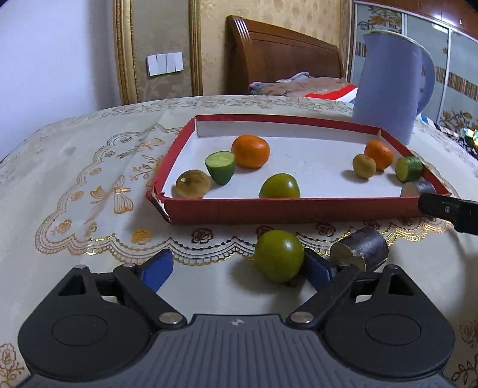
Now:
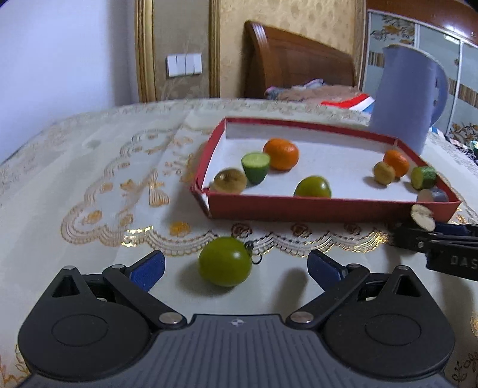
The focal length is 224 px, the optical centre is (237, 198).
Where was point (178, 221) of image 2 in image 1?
[140, 228]
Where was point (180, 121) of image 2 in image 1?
[154, 122]
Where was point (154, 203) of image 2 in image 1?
[118, 210]
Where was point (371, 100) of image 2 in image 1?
[357, 90]
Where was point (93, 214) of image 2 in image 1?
[64, 223]
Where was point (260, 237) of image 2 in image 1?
[221, 242]
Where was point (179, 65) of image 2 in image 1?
[159, 64]
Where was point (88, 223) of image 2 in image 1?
[59, 233]
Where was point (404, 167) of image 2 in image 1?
[387, 158]
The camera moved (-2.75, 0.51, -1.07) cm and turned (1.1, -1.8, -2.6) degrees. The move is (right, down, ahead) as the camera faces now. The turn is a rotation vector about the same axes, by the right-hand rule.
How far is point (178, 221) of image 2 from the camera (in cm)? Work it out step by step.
Same point in image 1: (140, 228)
Lens distortion: too large to triangulate
Depth by eye: about 19.5 cm
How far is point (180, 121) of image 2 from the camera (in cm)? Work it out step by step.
Same point in image 1: (154, 122)
Lens distortion: too large to triangulate
Depth by eye: about 41.8 cm
